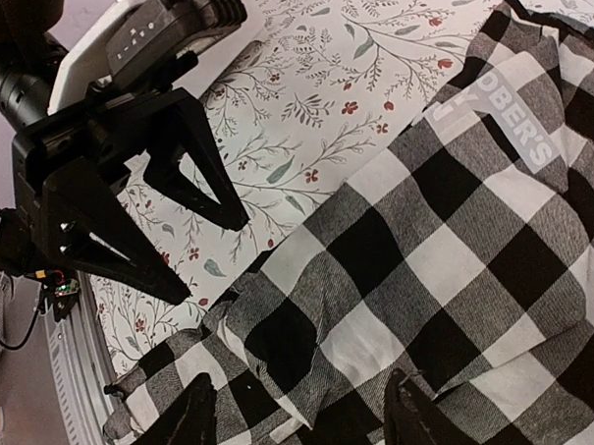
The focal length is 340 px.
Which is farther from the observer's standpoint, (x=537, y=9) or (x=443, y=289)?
(x=537, y=9)

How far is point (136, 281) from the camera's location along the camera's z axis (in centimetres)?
14.5

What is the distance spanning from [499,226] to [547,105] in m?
0.099

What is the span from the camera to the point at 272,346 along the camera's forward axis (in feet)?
0.558

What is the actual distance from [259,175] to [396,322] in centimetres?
20.2

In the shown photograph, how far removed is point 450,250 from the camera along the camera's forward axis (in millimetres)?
187

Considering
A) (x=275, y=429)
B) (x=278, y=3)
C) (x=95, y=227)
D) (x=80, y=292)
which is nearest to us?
(x=95, y=227)

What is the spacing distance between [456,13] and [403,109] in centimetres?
15.7

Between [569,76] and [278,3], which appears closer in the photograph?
[569,76]

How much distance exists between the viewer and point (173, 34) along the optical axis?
91 millimetres

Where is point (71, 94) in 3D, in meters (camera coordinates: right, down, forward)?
(-0.100, -0.056, 0.117)

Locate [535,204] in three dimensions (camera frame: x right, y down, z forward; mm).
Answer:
(143, -10, 166)

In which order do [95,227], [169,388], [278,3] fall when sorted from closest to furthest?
[95,227] → [169,388] → [278,3]

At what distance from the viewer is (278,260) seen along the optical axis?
0.642 ft

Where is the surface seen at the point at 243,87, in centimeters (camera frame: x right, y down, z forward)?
(-6.9, -17.4, 40.6)

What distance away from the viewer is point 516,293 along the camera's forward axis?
0.528ft

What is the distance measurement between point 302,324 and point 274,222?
13.0 cm

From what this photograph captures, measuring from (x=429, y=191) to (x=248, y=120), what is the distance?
24.0cm

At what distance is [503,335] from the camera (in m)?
0.161

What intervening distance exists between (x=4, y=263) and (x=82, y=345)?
174mm

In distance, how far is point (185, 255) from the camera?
0.330m

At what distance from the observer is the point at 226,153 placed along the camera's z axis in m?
0.364

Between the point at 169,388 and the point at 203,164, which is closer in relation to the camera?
the point at 203,164
